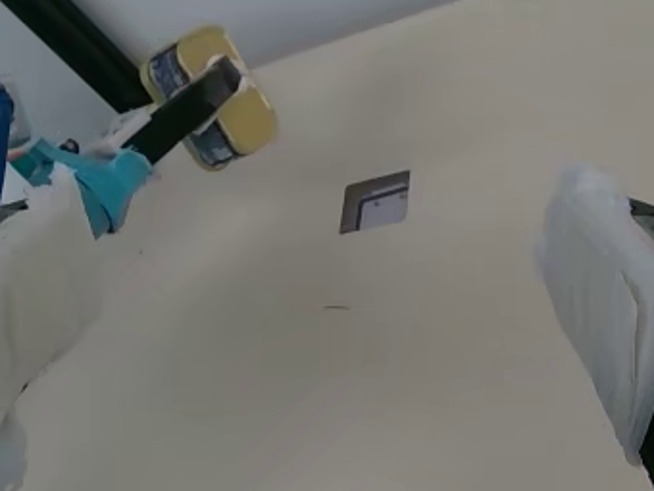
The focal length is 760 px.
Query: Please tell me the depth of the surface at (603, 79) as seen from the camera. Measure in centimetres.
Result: about 56.5 cm
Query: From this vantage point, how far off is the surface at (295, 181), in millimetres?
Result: about 693 mm
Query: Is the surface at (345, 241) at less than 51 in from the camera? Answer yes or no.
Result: yes
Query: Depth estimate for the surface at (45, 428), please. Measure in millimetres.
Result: about 694 mm
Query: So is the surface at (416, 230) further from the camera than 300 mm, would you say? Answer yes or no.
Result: yes
